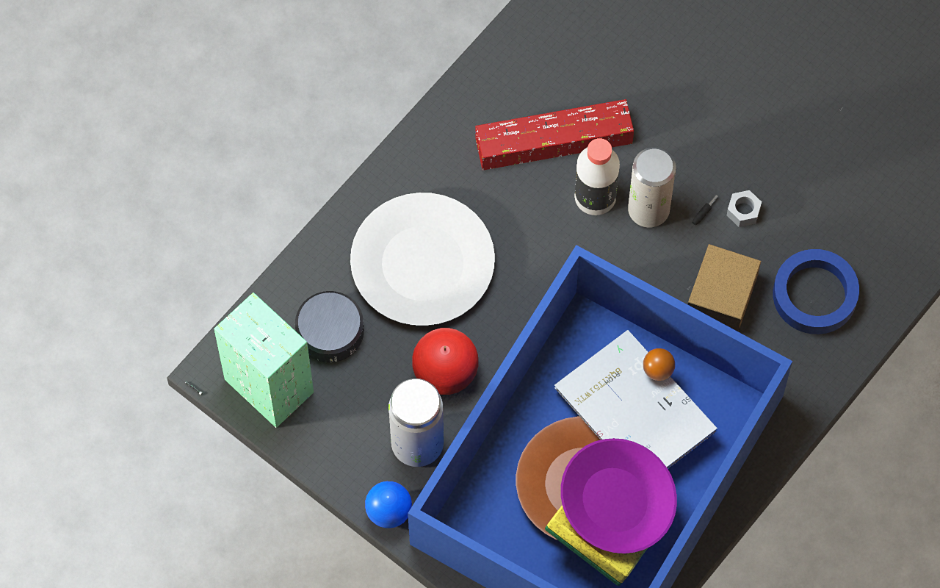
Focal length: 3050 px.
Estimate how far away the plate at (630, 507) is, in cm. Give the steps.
True size ~ 14.2 cm
Edge pixels: (576, 453), (660, 537)
Size in the image = sqrt((660 - 576)**2 + (537 - 453)**2) = 119 px
Distance = focal length * true size / size in the image = 3050 * 14.2 / 119 = 363.9 cm
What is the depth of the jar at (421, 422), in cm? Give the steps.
True size ~ 6.3 cm
Edge pixels: (390, 424), (443, 421)
Size in the image = sqrt((443 - 390)**2 + (424 - 421)**2) = 53 px
Distance = focal length * true size / size in the image = 3050 * 6.3 / 53 = 362.5 cm
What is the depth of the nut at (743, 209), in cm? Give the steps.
True size ~ 5.0 cm
Edge pixels: (738, 226), (749, 190)
Size in the image = sqrt((749 - 738)**2 + (226 - 190)**2) = 38 px
Distance = focal length * true size / size in the image = 3050 * 5.0 / 38 = 401.3 cm
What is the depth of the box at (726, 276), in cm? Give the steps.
True size ~ 8.8 cm
Edge pixels: (712, 318), (735, 253)
Size in the image = sqrt((735 - 712)**2 + (318 - 253)**2) = 69 px
Distance = focal length * true size / size in the image = 3050 * 8.8 / 69 = 389.0 cm
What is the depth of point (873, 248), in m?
3.86
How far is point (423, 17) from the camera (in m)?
4.95
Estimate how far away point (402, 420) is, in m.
3.62
